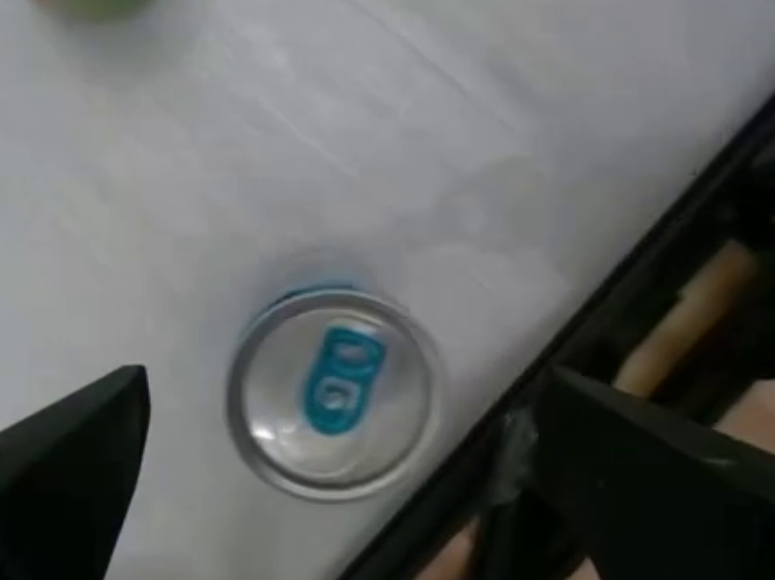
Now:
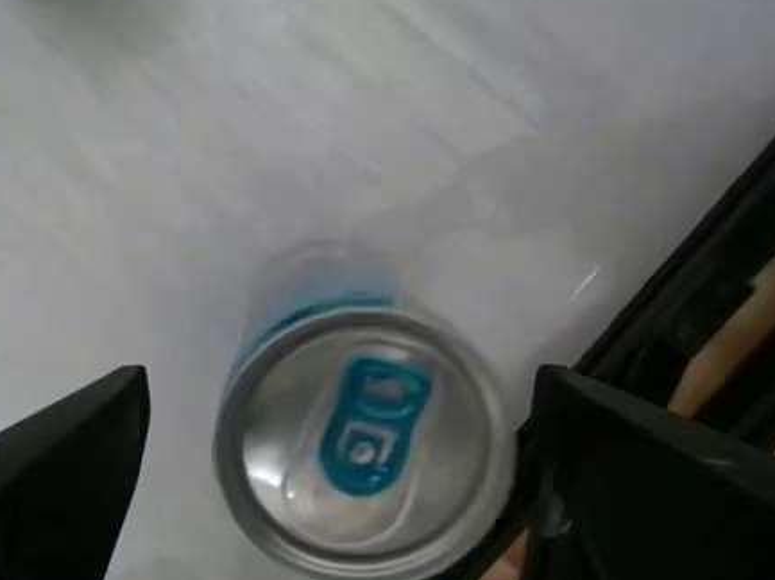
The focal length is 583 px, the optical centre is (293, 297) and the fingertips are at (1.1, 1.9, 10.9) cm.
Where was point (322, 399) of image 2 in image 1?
[305, 361]
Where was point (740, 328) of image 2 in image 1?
[670, 333]
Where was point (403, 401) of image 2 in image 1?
[366, 362]
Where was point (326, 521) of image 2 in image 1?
[308, 456]
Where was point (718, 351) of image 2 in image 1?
[654, 352]
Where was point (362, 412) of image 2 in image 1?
[334, 370]
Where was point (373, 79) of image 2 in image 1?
[371, 109]
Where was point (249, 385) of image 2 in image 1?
[250, 349]
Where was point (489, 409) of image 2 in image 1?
[431, 368]
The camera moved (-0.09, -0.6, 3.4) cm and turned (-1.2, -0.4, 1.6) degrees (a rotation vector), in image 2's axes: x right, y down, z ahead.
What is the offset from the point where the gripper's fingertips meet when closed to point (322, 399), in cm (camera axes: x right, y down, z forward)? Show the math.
Same point in image 1: (305, 361)
Lens distortion: small
With the camera's turn undone = (305, 361) rotated by (1.2, 0.4, -1.6) degrees = (311, 348)
Parallax in y = 348 − 399 = -51 px
Pixels from centre = 348 − 297 = 51 px
Depth = (focal length × move down − pixels from centre × move ahead) / parallax = (583 × (-0.6) − 51 × 3.4) / (-51) = (-349.8 − 173.4) / (-51) = -523.2 / (-51) = 10.3 cm
Right of the camera = (x − centre x) × depth / focal length = (322 − 293) × 10.3 / 583 = 0.5 cm
Down from the camera = (y − centre y) × depth / focal length = (399 − 297) × 10.3 / 583 = 1.8 cm
From the fingertips = (right, down, depth) − fingertips = (0.5, 1.8, 10.3) − (1.1, 1.9, 10.9) = (-0.6, -0.1, -0.6) cm
Between the fingers? yes
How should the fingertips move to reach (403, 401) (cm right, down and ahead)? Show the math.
Same point in image 1: (366, 362)
Lens distortion: small
With the camera's turn undone = (366, 362) rotated by (1.2, 0.4, -1.6) degrees = (372, 348)
Parallax in y = 348 − 401 = -53 px
Pixels from centre = 348 − 297 = 51 px
Depth = (focal length × move down − pixels from centre × move ahead) / parallax = (583 × (-0.6) − 51 × 3.4) / (-53) = (-349.8 − 173.4) / (-53) = -523.2 / (-53) = 9.9 cm
Right of the camera = (x − centre x) × depth / focal length = (403 − 293) × 9.9 / 583 = 1.9 cm
Down from the camera = (y − centre y) × depth / focal length = (401 − 297) × 9.9 / 583 = 1.8 cm
From the fingertips = (right, down, depth) − fingertips = (1.9, 1.8, 9.9) − (1.1, 1.9, 10.9) = (0.8, -0.1, -1.0) cm
Between the fingers? yes
